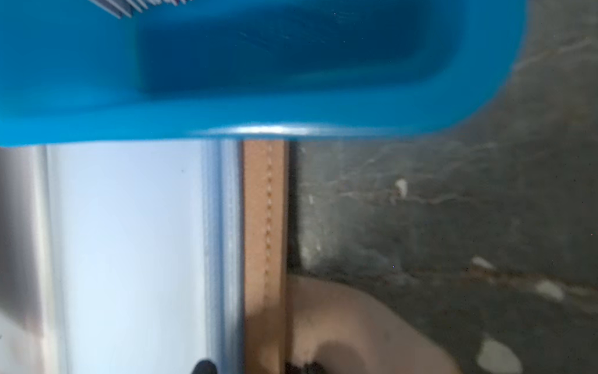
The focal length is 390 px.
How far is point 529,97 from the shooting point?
3.04 inches

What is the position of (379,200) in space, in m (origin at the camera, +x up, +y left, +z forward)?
(-0.002, -0.017, 0.090)

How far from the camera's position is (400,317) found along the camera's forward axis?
3.67 inches

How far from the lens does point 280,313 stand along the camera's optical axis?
0.315 feet

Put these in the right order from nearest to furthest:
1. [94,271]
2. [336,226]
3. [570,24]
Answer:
[570,24] < [336,226] < [94,271]

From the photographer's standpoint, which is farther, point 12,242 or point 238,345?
point 12,242

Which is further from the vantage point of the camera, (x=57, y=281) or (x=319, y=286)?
(x=57, y=281)

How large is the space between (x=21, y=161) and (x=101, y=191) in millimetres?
35

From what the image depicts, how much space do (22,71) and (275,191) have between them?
6.1 cm

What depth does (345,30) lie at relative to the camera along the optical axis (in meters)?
0.09

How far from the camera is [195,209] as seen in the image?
9.9cm

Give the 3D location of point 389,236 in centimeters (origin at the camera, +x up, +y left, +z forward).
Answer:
(-1.0, -2.0, 9.1)

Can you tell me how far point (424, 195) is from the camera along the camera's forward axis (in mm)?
87

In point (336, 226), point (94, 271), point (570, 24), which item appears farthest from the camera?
point (94, 271)

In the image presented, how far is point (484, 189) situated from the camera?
83 mm

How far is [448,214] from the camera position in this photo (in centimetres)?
8.6

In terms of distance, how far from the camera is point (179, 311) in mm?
107

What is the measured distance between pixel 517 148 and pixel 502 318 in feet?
0.11

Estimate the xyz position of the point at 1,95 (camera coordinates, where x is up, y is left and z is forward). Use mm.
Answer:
(18, 62, 75)

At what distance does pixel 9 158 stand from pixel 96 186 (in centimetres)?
4.1

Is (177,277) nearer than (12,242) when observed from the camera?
Yes

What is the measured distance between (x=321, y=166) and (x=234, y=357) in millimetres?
50

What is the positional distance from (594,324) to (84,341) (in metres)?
0.13
